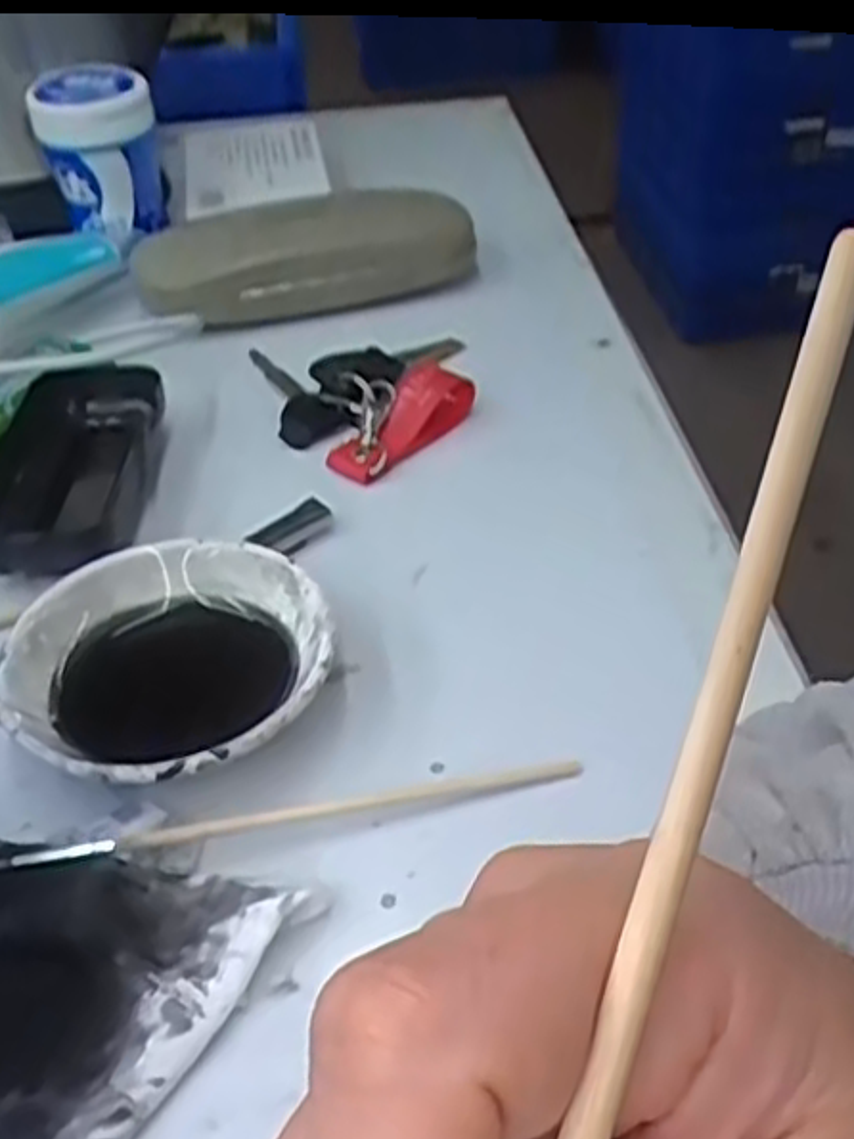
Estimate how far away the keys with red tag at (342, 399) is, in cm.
45.6
